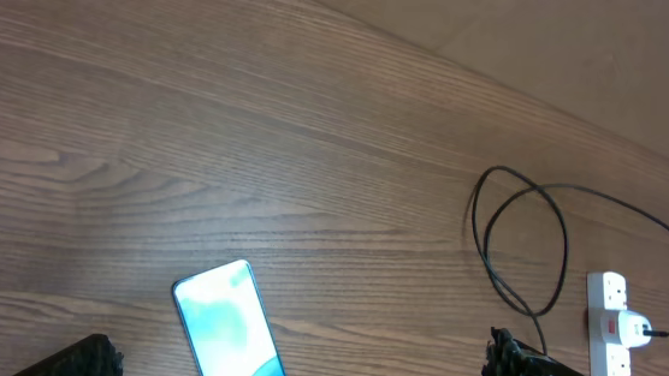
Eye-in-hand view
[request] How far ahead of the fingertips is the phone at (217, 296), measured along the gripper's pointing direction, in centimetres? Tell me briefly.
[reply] Looks like 23 centimeters.
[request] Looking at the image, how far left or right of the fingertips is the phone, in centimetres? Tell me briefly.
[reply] 8 centimeters to the left, roughly.
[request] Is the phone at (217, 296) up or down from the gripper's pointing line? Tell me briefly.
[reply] Move down.
